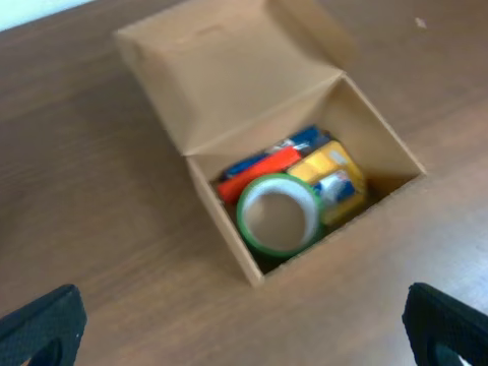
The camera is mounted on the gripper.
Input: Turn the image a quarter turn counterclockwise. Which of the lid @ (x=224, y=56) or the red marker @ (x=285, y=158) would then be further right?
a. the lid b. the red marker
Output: b.
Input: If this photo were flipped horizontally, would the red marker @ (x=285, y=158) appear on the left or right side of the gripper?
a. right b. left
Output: b.
